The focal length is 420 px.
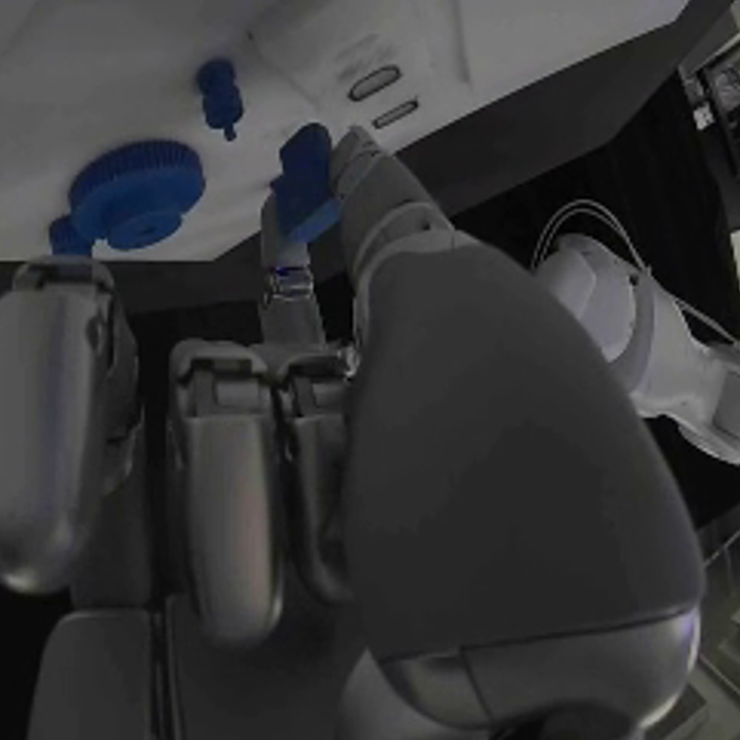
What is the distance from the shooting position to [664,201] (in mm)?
1159

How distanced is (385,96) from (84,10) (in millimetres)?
132

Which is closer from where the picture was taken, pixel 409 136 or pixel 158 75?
pixel 158 75

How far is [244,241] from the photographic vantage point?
0.315m

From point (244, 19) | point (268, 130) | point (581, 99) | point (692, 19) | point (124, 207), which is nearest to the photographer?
point (244, 19)

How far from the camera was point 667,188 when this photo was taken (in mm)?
1147

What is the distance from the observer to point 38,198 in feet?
0.428

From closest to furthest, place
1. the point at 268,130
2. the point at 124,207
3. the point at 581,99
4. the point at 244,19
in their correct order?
the point at 244,19 → the point at 124,207 → the point at 268,130 → the point at 581,99

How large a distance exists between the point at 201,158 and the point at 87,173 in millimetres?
54

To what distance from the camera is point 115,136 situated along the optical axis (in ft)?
0.409

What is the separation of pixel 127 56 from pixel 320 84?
0.243ft

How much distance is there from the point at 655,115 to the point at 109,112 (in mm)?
1613

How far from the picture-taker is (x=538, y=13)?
143mm

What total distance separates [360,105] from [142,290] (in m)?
0.243

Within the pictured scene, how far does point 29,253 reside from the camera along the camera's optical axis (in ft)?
0.538

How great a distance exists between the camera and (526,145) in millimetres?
391

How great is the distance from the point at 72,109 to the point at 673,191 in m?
1.609

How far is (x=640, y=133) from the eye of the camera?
115.0 centimetres

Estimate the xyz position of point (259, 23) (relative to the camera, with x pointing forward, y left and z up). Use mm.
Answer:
(106, 35, 86)

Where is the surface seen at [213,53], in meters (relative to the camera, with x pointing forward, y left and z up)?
(0.112, 0.052, 0.081)

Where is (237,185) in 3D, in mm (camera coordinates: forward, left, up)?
(215, 75, 82)

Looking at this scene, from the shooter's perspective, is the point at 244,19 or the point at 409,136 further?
the point at 409,136

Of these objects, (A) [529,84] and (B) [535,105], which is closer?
(A) [529,84]
